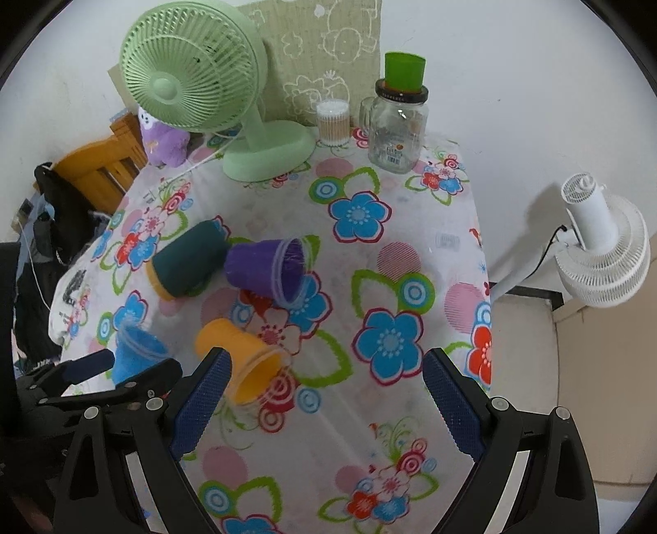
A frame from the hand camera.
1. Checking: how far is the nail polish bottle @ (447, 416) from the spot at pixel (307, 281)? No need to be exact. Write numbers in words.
no nail polish bottle in view
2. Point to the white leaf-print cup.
not in the image
3. The spot at pixel (433, 186) and the blue cup @ (138, 353): which one is nearer to the camera?
the blue cup @ (138, 353)
4. purple cup visible? Yes or no?
yes
5. Please tell me the depth of the spot at pixel (485, 301) as seen from the camera. No need to be exact. Write numbers in words.
eleven inches
